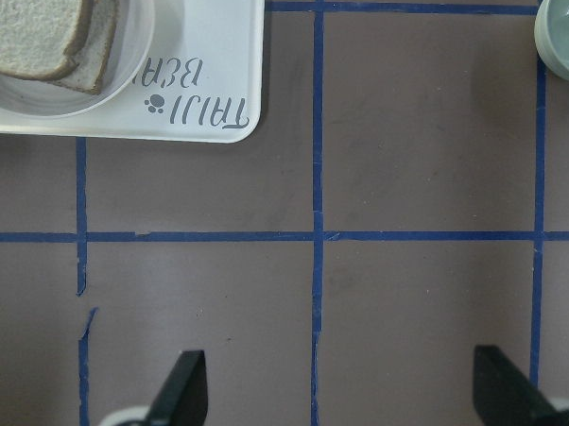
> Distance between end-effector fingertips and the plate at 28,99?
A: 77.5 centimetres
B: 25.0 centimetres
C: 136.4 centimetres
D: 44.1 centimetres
D
